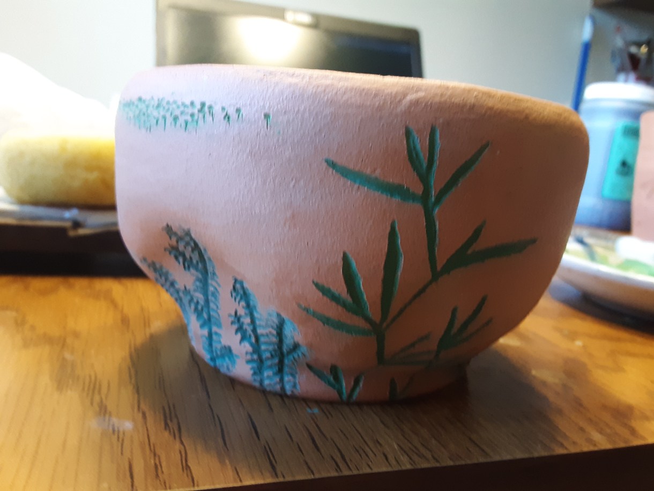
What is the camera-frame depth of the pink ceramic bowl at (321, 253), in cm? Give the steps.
Opposite edges: (114, 184), (584, 184)
Real span across the line of sight ≈ 12.9 cm
Span in the image = 584 - 114 = 470 px
Focal length ≈ 500 px
Distance = focal length · real span / span in the image = 500 · 12.9 / 470 = 13.7 cm
